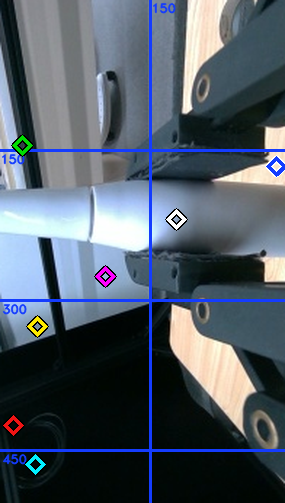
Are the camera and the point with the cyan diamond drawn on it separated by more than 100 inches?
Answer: No
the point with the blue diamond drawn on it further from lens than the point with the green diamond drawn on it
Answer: No
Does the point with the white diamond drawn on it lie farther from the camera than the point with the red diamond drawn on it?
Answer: No
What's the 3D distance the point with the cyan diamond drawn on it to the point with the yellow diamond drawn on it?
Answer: 27.2 inches
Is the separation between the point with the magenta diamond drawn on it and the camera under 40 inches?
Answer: No
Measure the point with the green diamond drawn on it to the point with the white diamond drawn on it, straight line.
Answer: 42.3 inches
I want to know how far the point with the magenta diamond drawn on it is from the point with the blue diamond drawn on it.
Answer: 52.1 inches
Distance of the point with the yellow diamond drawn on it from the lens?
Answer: 66.7 inches
